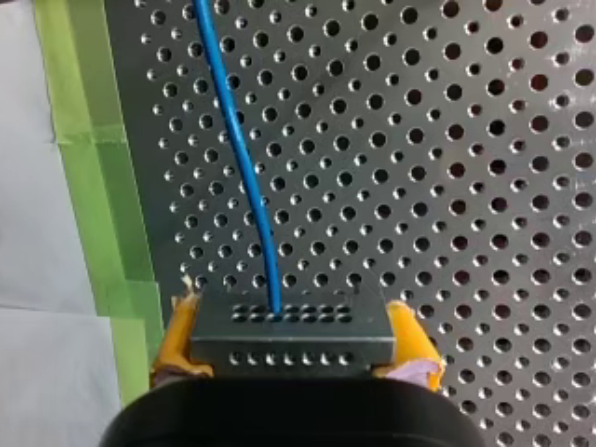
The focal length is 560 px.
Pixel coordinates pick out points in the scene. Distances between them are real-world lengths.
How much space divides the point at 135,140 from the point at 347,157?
0.439ft

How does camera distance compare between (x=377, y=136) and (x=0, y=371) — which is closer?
(x=377, y=136)

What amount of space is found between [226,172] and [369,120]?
0.091 m

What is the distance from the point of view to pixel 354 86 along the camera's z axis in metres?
0.309

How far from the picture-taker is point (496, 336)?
0.319m

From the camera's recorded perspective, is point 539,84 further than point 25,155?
No

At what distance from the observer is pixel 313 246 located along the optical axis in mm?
337

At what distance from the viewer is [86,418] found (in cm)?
41.9

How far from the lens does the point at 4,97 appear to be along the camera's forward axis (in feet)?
1.202

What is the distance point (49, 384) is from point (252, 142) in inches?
10.02

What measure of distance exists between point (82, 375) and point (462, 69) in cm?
33.0

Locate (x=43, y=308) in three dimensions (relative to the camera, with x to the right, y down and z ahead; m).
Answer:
(-0.184, 0.061, 0.402)

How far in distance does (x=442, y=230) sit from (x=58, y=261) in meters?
0.258

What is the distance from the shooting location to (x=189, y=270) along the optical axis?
0.361 m

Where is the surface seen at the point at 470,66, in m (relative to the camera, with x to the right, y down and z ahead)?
(0.087, -0.079, 0.289)

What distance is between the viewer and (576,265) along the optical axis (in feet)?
0.980

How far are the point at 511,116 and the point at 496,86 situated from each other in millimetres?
17

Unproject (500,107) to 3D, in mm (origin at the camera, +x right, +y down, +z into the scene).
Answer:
(102, -59, 290)

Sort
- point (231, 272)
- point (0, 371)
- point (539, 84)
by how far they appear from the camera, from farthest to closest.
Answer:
point (0, 371) > point (231, 272) > point (539, 84)

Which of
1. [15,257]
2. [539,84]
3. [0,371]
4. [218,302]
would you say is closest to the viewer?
[218,302]

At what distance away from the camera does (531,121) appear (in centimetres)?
28.8

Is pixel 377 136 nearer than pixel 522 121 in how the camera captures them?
No

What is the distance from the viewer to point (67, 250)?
15.05 inches
